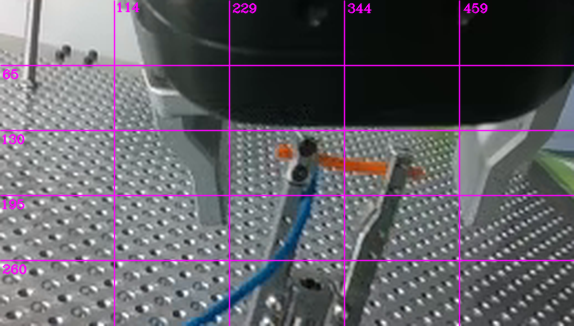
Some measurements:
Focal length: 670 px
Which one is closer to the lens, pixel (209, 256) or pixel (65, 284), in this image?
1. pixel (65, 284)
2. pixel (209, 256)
1
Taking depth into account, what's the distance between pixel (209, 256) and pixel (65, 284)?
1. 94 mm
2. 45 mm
1
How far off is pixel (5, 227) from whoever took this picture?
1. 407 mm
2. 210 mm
1
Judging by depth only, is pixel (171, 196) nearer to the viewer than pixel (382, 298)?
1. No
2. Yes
1
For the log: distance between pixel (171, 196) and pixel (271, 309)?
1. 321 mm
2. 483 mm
1
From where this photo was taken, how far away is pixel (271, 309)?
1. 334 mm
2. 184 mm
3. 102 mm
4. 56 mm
2
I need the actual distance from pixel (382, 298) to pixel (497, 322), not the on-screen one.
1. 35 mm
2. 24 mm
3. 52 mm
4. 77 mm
4
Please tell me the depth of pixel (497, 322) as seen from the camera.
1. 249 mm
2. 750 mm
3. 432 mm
3
